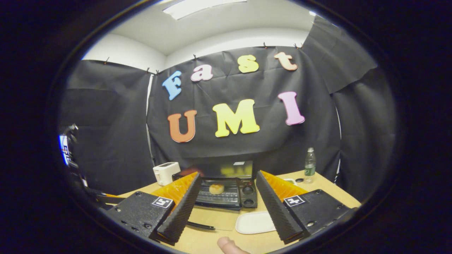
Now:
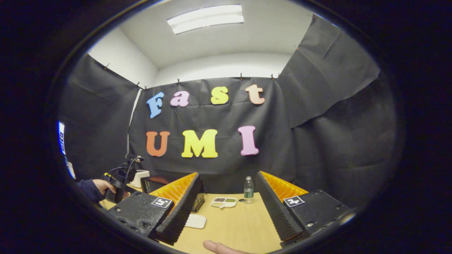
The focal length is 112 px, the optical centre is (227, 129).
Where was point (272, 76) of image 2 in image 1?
[295, 45]
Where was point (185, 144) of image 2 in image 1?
[218, 120]
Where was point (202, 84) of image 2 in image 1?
[224, 55]
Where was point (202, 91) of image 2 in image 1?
[226, 62]
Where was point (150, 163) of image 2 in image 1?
[178, 152]
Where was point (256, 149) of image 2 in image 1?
[302, 117]
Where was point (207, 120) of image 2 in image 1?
[239, 90]
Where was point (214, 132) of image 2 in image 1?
[251, 101]
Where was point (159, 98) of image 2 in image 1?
[176, 78]
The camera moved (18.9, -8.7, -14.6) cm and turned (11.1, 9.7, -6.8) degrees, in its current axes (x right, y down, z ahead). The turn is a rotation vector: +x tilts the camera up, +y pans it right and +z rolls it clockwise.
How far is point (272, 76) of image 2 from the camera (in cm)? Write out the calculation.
Match in image 1: (295, 45)
Lens distortion: too large to triangulate
Depth by eye ≈ 125.7 cm
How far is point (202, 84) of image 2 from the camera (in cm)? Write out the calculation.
Match in image 1: (224, 55)
Lens distortion: too large to triangulate
Depth by eye ≈ 125.5 cm
